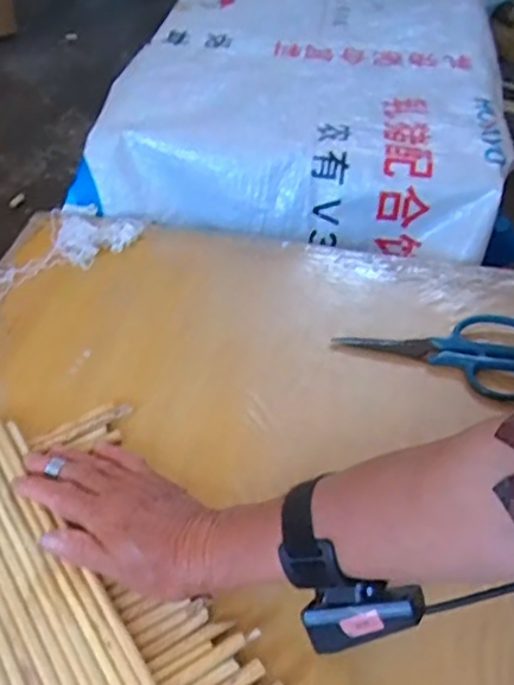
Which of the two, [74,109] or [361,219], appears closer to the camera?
[361,219]

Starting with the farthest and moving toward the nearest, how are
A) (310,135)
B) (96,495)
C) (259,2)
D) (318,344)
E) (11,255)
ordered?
(259,2) → (310,135) → (11,255) → (318,344) → (96,495)

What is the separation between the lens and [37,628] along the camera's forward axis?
1.369ft

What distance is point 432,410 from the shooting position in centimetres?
56.7

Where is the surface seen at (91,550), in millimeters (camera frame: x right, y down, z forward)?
(-103, 130, 437)

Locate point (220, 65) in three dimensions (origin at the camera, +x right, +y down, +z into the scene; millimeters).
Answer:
(-45, -341, 848)

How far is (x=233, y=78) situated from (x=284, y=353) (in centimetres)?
39.8

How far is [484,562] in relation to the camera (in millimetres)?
338

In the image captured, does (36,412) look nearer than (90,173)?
Yes

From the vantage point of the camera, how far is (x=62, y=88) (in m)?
1.377

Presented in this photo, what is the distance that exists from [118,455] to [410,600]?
0.225 m

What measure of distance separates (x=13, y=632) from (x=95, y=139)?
0.513m

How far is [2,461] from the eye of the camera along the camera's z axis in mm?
500

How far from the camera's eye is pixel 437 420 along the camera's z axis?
562 millimetres

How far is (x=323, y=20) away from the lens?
98.2 centimetres

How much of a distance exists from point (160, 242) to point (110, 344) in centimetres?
15.3

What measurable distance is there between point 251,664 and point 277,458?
6.29 inches

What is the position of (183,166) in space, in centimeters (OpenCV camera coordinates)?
(-8.0, -19.1, 75.1)

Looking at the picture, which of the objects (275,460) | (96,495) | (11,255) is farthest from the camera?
(11,255)

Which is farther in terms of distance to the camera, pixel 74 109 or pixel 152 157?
pixel 74 109

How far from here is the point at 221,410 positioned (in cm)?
56.1

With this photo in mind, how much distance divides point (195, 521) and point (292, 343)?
0.217m

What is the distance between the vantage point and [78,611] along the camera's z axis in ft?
1.395
